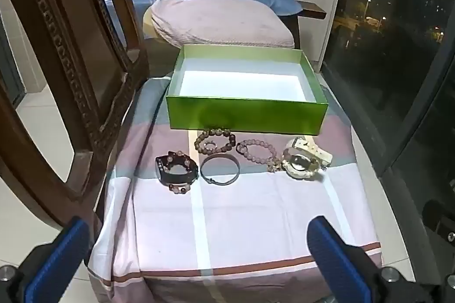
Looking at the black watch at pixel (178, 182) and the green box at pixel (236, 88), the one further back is the green box.
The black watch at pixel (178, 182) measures 6.5 cm across.
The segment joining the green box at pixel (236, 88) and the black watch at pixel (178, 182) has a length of 26.8 cm.
